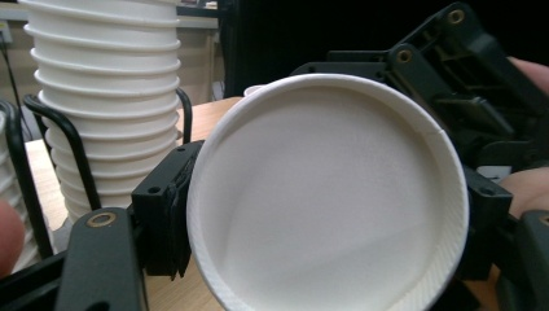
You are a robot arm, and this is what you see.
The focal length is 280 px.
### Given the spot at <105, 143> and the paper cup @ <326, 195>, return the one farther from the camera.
the spot at <105, 143>

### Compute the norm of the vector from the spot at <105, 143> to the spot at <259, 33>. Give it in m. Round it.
roughly 1.25 m

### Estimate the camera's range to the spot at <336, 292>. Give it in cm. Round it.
roughly 8 cm

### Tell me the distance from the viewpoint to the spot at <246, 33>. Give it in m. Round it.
roughly 1.33 m

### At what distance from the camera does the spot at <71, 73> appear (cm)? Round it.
roughly 16 cm

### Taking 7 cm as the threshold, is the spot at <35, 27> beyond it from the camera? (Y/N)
Y

